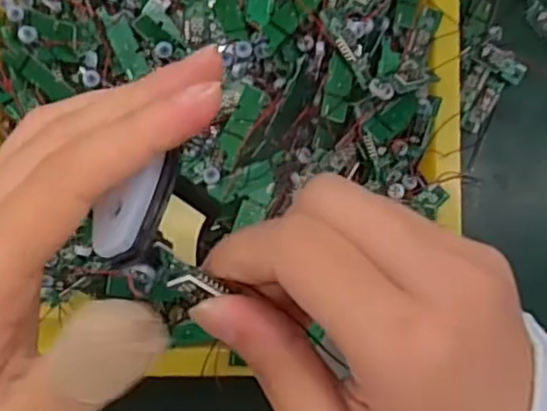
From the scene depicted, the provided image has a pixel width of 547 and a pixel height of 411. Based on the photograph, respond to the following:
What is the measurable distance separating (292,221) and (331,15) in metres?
0.189

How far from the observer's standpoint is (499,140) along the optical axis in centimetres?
38.8

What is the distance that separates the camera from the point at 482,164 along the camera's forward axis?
1.271 feet

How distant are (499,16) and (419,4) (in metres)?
0.072

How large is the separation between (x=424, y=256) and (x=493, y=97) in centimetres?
26.1

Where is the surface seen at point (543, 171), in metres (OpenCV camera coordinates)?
(0.159, -0.020, 0.391)

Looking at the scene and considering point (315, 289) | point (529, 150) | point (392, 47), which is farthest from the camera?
point (529, 150)

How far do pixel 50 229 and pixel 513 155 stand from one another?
30.6cm

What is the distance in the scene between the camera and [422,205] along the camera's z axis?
1.137ft

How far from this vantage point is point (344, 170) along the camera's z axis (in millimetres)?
329

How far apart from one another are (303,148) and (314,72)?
1.55 inches

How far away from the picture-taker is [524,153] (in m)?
0.389

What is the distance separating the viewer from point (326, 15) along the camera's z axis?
31.6cm

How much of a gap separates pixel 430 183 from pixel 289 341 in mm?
203

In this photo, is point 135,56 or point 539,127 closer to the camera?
point 135,56

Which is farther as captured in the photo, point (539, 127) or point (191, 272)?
point (539, 127)

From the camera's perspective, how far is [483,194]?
1.268ft

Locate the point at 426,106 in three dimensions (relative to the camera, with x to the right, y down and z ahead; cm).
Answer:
(8.1, -5.3, 35.0)

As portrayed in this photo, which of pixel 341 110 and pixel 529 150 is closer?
pixel 341 110

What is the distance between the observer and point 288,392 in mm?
169

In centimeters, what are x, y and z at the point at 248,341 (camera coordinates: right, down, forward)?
(-0.6, 3.4, 17.0)

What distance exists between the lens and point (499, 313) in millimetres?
157

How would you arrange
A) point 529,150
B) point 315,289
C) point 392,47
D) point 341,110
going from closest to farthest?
point 315,289
point 341,110
point 392,47
point 529,150
